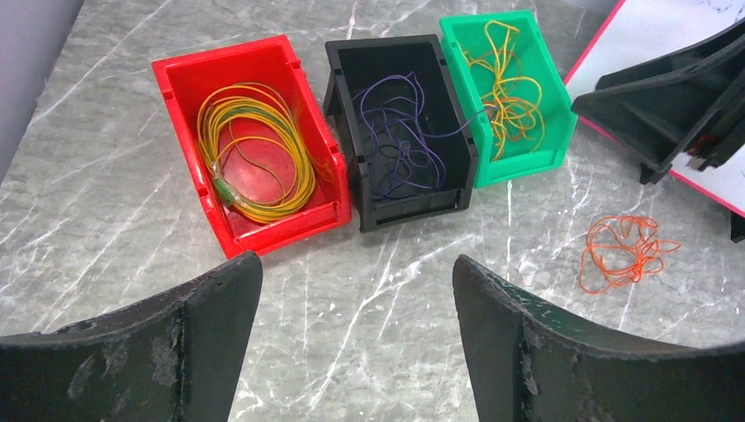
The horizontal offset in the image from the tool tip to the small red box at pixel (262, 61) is 10 cm to the left.
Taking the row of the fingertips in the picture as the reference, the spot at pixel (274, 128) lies above it.
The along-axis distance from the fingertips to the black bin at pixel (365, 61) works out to 28 cm.
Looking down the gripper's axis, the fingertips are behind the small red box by 25 cm.
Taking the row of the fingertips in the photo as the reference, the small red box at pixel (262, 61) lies above it.
